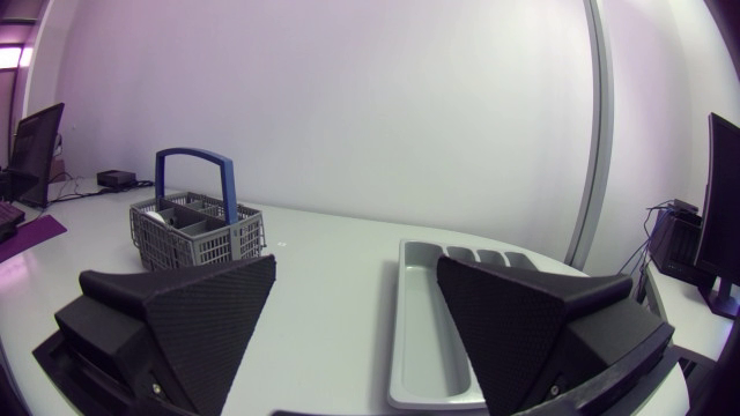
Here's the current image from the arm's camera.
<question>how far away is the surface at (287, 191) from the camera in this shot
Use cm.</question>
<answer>The distance between the lens and the surface at (287, 191) is 84.0 cm.</answer>
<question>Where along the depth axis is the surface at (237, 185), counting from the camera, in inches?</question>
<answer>In this image, the depth of the surface at (237, 185) is roughly 33.9 in.</answer>
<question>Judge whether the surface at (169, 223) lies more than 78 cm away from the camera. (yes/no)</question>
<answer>no</answer>
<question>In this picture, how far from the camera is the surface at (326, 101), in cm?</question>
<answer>From the lens, the surface at (326, 101) is about 75.7 cm away.</answer>
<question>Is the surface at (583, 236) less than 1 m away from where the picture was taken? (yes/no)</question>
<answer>yes</answer>
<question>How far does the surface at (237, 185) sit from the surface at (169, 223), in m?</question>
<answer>The straight-line distance between the surface at (169, 223) and the surface at (237, 185) is 0.510 m.</answer>
